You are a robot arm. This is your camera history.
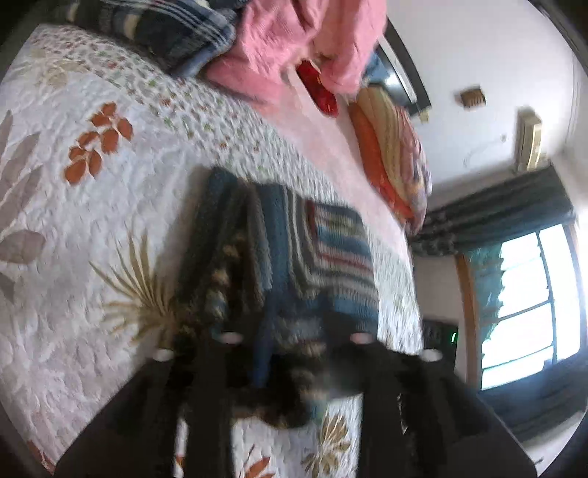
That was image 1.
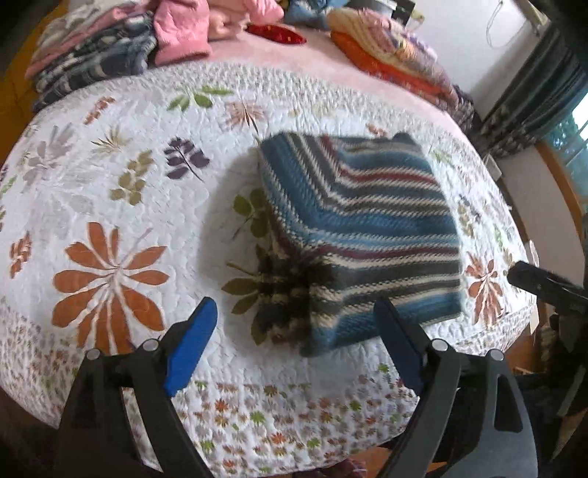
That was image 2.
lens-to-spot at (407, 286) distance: 21 centimeters.
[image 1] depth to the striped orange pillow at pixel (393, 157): 76 centimeters.
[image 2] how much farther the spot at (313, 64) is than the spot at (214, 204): 30 centimeters.
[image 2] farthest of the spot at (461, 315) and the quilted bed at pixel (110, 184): The spot at (461, 315).
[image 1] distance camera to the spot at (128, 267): 14 centimeters.
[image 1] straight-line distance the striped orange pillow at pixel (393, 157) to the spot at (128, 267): 86 centimeters.
